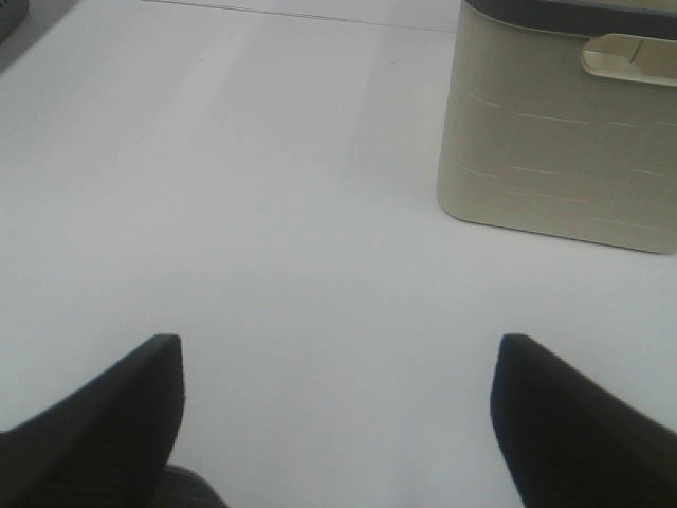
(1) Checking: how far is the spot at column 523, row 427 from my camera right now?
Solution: 0.105 m
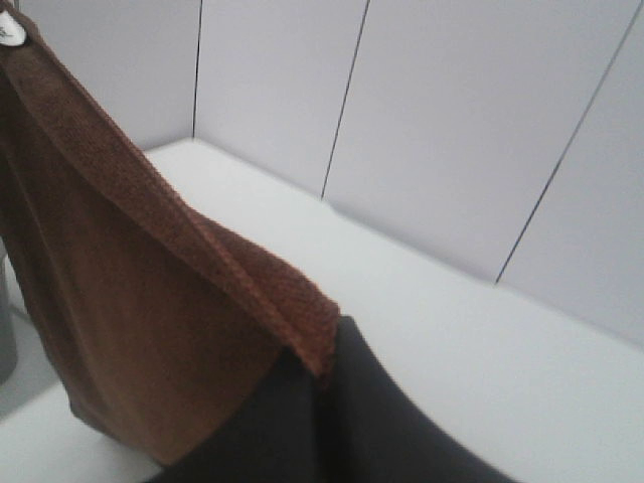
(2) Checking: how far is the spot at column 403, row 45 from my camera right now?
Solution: 0.733 m
